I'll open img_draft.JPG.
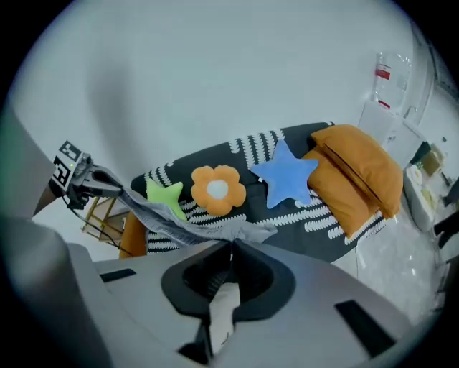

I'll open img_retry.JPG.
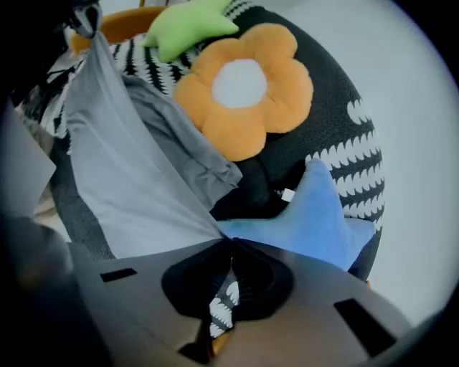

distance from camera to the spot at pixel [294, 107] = 15.5 cm
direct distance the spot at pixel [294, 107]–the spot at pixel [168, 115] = 23.5 cm
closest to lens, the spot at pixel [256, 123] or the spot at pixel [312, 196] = the spot at pixel [312, 196]
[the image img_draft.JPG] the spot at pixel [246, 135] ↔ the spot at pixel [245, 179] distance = 28.3 cm
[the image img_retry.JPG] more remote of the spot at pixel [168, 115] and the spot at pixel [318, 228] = the spot at pixel [168, 115]
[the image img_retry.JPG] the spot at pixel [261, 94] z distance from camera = 17.2 cm
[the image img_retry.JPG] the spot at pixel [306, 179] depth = 16.4 cm
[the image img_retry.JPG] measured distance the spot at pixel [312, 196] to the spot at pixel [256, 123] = 16.4 cm
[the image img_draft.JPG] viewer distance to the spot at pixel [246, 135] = 59.7 cm
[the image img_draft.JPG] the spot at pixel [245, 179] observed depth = 71.1 cm
